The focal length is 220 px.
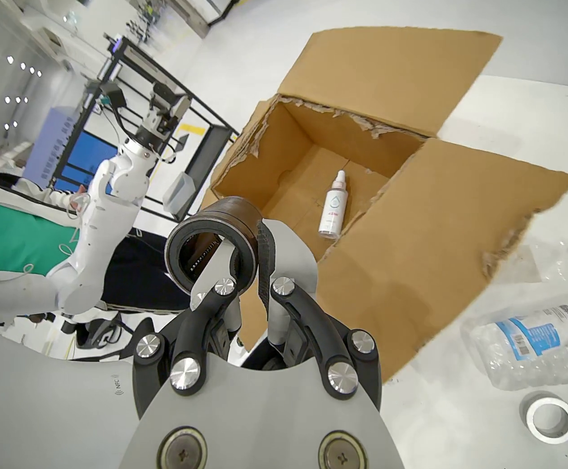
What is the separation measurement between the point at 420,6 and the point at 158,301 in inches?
91.16

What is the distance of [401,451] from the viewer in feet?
0.92

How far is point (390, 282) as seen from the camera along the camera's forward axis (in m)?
0.20

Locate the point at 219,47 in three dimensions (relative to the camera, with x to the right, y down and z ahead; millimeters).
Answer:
(-1035, -2985, 3156)

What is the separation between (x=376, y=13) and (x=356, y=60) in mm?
1940

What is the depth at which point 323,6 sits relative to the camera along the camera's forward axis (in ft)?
6.19

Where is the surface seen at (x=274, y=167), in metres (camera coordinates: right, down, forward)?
(-0.028, -0.159, 0.507)

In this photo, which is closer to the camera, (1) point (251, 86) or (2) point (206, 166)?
(2) point (206, 166)

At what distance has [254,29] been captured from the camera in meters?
2.60

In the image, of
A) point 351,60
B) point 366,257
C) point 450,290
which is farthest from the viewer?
point 351,60

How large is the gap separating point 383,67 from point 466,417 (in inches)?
17.91

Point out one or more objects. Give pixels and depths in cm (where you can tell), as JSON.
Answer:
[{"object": "dark cylinder", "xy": [230, 213]}, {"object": "white bottle", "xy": [334, 205], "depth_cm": 41.0}]

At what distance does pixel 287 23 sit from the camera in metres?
2.17

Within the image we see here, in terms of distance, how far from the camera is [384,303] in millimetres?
198

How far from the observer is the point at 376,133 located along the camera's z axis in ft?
0.91

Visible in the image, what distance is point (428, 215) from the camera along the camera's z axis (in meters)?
0.20

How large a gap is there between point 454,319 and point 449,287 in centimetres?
2.4

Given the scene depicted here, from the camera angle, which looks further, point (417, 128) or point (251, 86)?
point (251, 86)
